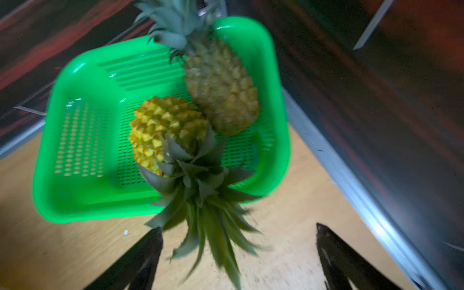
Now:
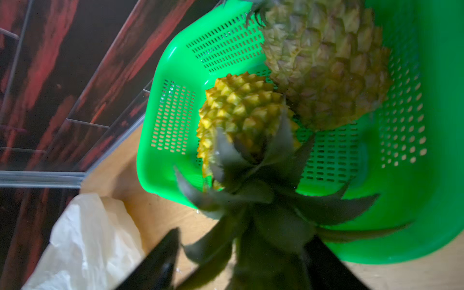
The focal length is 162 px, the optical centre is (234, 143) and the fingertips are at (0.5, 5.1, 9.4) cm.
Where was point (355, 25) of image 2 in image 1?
[238, 75]
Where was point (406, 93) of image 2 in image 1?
[266, 111]
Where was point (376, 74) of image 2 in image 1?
[252, 101]
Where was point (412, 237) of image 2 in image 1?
[272, 178]
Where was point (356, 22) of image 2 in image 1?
[239, 73]
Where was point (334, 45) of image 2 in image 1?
[229, 84]
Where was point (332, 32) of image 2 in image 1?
[227, 77]
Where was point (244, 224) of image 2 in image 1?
[193, 190]
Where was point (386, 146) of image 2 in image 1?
[263, 141]
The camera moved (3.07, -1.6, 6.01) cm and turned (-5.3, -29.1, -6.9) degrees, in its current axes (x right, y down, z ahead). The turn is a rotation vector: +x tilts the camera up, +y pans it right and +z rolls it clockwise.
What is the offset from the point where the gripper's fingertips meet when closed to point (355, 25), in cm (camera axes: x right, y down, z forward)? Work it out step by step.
Match in image 1: (238, 75)
Lens distortion: small
With the camera's turn undone = (238, 75) rotated by (5.3, 29.1, 6.9) degrees = (344, 49)
Disparity in y = 49 - 25 = 24 px
Pixels from centre = 49 - 143 = -94 px
Depth = (focal length × move down - pixels from centre × move ahead) / disparity = (162 × (-1.6) - (-94) × 6.01) / 24 = (-259.2 - (-564.94)) / 24 = 305.74 / 24 = 12.7 cm
Right of the camera ≈ 9.4 cm
Down from the camera ≈ -8.6 cm
From the fingertips = (right, down, depth) - fingertips = (9.4, -8.6, 12.7) - (0.5, 5.1, 9.4) = (8.9, -13.7, 3.3) cm
Is that point where the fingertips would close? no
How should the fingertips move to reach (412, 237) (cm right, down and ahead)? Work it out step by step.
Match in image 1: (272, 178)
Lens distortion: small
With the camera's turn undone = (272, 178) rotated by (5.3, 29.1, 6.9) degrees = (373, 182)
Disparity in y = 182 - 237 = -55 px
Pixels from centre = 182 - 143 = 39 px
Depth = (focal length × move down - pixels from centre × move ahead) / disparity = (162 × (-1.6) - 39 × 6.01) / (-55) = (-259.2 - 234.39) / (-55) = -493.59 / (-55) = 9.0 cm
Right of the camera ≈ 9.8 cm
Down from the camera ≈ 4.9 cm
From the fingertips = (right, down, depth) - fingertips = (9.8, 4.9, 9.0) - (0.5, 5.1, 9.4) = (9.3, -0.2, -0.4) cm
Is that point where the fingertips would close? no
